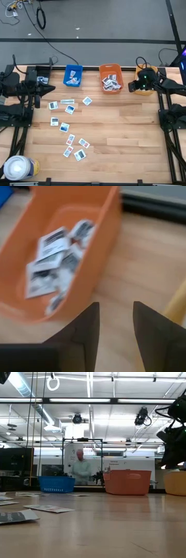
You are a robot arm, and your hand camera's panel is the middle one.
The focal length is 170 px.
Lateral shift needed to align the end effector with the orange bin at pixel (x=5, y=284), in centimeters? 14.6 cm to the left.
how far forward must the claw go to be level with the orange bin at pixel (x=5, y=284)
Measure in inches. Approximately 4.7 in.
